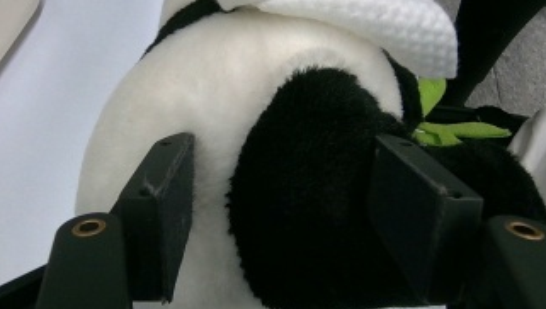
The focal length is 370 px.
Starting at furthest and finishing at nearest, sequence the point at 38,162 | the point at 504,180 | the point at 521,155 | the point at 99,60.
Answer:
the point at 521,155 > the point at 99,60 > the point at 38,162 > the point at 504,180

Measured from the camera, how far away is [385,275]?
0.100 meters

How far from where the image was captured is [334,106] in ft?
0.402

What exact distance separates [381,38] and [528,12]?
0.338m

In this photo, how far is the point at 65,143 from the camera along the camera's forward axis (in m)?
0.233

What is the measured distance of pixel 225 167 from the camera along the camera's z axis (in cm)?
11.9

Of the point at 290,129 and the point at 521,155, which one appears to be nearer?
the point at 290,129

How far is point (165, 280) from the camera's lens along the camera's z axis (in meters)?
0.072

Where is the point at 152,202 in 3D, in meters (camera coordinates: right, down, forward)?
(-0.023, 0.009, 0.069)

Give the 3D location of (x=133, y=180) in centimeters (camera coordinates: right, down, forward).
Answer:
(-2.9, 0.6, 7.6)

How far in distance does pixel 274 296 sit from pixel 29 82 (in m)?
0.231

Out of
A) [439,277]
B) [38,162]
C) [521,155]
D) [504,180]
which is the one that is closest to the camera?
[439,277]

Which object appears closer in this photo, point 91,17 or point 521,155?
point 91,17

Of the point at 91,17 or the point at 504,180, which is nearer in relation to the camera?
the point at 504,180

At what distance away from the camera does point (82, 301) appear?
4.9 cm

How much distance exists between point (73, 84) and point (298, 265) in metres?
0.212

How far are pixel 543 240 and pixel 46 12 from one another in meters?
0.320

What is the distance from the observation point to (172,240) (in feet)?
0.256

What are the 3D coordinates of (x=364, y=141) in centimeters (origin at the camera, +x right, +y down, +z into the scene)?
(2.5, -0.4, 10.4)

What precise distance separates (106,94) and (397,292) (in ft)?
0.727

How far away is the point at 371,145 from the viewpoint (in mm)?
104

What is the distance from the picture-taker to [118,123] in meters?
0.112

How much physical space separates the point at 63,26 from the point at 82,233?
0.258 m
